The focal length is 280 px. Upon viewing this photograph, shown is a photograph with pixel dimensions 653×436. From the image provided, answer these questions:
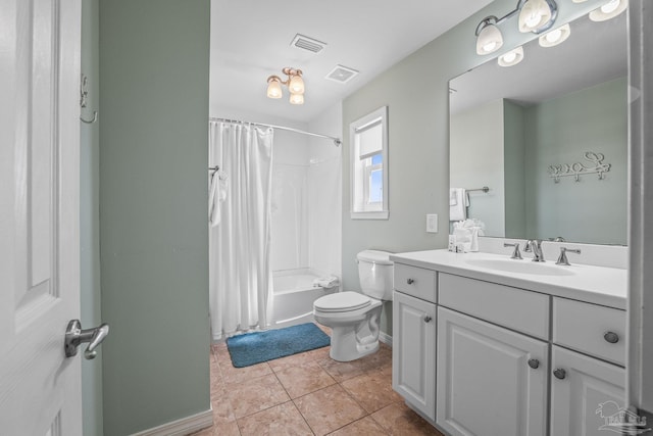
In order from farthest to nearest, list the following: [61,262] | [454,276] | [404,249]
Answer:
[404,249]
[454,276]
[61,262]

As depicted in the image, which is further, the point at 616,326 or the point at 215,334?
the point at 215,334

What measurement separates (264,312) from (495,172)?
6.83ft

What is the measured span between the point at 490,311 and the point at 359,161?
193cm

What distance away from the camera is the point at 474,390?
1127 millimetres

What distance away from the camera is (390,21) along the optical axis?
174cm

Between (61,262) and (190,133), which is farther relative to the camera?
(190,133)

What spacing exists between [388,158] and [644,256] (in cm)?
214

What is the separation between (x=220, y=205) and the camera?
7.63 ft

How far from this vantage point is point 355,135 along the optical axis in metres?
2.72

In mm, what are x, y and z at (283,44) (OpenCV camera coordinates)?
(-308, -1231, 1954)

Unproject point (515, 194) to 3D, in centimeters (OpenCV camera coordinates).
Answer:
(103, -13, 150)

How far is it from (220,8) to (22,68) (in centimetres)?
163

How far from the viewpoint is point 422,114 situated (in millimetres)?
2008

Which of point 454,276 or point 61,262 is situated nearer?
point 61,262

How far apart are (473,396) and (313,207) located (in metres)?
2.64

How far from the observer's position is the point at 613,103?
3.88 feet

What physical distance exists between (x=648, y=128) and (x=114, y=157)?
1574 millimetres

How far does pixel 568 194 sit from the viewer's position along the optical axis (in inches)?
51.8

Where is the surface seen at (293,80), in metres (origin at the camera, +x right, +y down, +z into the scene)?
(-0.27, -1.12, 2.23)

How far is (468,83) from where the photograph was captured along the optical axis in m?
1.72

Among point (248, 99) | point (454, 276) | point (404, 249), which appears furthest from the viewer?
point (248, 99)

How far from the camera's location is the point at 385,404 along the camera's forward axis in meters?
1.58
